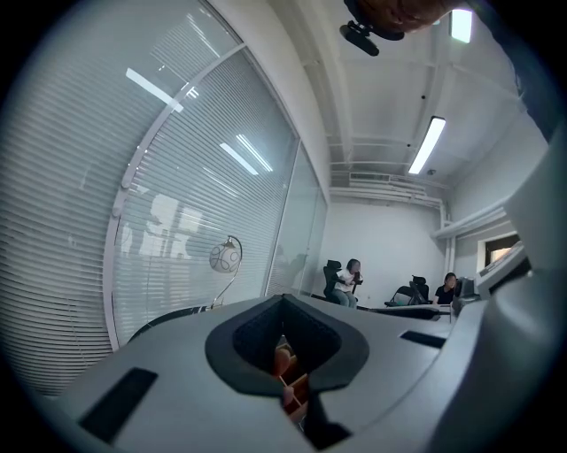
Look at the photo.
- Estimate the distance from the camera to the point at 213,221. (Unit: metres)
= 0.64
- Estimate the distance from the camera to the point at 292,191. (Unit: metres)
= 1.39
- Estimate the distance from the camera to the point at 198,149. (Unit: metres)
= 0.51
- Estimate the distance from the camera to the point at 293,241. (Unit: metres)
= 1.56
- Estimate the distance from the camera to the point at 391,148. (Unit: metres)
= 2.03
- Estimate the distance from the camera to the point at 322,210. (Unit: metres)
= 2.65
- From this vantage point, how far off is the point at 392,228? (Unit: metres)
= 2.60
- Roughly how far is the point at 198,149 from the point at 292,191 in the actual scene? (Unit: metres)
= 1.01
